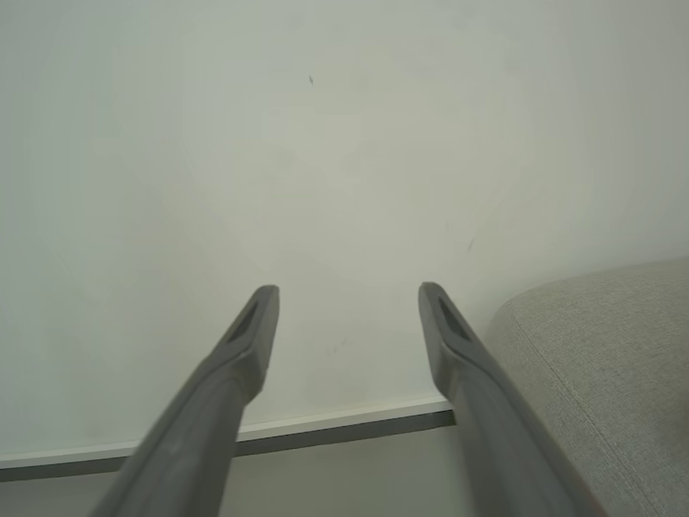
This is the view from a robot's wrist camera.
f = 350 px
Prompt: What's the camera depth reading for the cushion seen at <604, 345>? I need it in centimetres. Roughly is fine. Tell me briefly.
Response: About 27 centimetres from the camera.

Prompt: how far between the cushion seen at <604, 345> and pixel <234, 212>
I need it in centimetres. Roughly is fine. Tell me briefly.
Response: ~43 centimetres

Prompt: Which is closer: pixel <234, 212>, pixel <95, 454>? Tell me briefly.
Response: pixel <234, 212>

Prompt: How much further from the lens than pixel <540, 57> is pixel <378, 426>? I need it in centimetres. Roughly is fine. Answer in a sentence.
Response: Pixel <378, 426> is farther by 19 centimetres.

